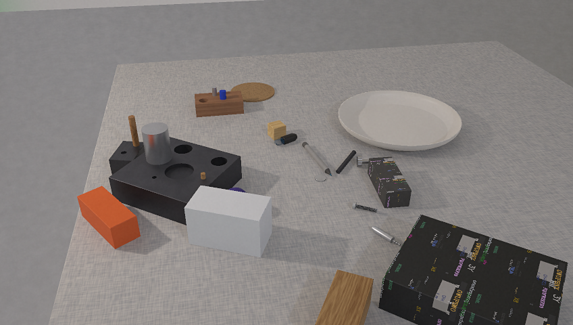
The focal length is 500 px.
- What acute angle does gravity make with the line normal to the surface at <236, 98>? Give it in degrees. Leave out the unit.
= 2
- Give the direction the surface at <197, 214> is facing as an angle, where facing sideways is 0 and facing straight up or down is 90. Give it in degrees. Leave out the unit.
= 0
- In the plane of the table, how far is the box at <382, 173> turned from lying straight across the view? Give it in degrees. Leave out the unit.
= 82
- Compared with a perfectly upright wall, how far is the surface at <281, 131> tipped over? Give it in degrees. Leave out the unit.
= 1
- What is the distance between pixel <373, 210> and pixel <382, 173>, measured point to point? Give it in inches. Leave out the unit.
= 3
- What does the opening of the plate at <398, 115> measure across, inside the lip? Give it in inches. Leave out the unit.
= 9
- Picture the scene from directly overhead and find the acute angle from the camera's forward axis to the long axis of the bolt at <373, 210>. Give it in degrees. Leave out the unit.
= 68
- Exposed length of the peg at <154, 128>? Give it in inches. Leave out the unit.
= 2
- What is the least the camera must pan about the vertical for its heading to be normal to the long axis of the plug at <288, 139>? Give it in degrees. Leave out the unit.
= 36
